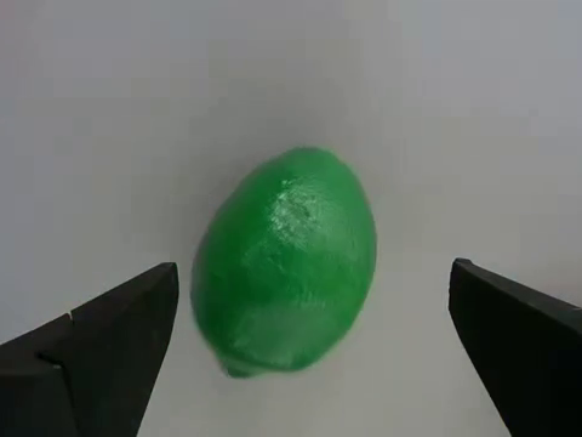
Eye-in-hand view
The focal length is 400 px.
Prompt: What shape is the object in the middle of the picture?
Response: It is a rounded oval, with a small nub at its lower end.

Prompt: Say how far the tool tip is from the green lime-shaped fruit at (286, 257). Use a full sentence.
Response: The distance from the fingertips to the green lime-shaped fruit at (286, 257) is 28mm.

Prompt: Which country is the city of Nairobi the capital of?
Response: Nairobi is the capital of Kenya.

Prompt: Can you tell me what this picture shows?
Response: A shiny green, lime-like object sits on a plain pale surface, with dark gripper fingers reaching in from the left and right.

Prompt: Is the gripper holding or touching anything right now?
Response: No, nothing

